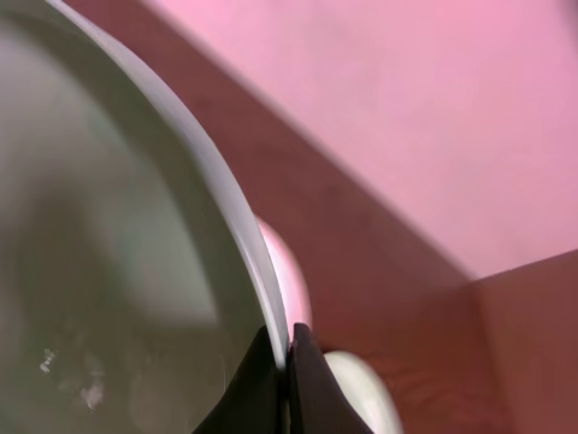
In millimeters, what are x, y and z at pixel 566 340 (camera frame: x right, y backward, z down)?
(551, -787, 245)

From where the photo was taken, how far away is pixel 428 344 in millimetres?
642

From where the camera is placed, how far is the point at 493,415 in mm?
703

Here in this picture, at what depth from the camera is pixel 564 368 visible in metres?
0.77

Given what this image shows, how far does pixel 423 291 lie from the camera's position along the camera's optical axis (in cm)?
71.7

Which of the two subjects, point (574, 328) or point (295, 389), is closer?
point (295, 389)

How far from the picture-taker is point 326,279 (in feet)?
1.69

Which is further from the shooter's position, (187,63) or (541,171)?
(541,171)

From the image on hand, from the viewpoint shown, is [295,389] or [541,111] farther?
[541,111]

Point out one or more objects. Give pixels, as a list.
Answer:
- plate (53, 229)

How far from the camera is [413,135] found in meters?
0.63

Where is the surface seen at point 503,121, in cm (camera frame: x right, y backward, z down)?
(33.0, -60.5, -14.7)

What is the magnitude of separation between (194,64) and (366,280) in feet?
1.28

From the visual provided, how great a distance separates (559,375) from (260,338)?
0.91 meters

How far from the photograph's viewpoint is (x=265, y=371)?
69 millimetres

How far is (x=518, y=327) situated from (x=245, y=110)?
0.75m

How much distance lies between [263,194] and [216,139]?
0.09m

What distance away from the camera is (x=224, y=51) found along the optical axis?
0.54 meters
